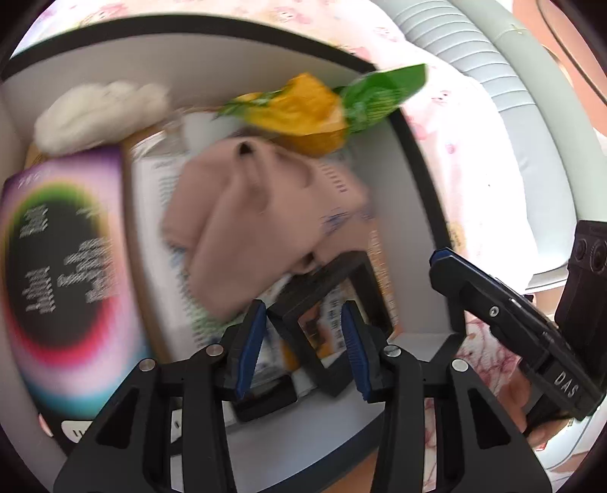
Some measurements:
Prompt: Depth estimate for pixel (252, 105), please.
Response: Around 11.9 cm.

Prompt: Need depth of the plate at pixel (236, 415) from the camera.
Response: This photo doesn't show any plate.

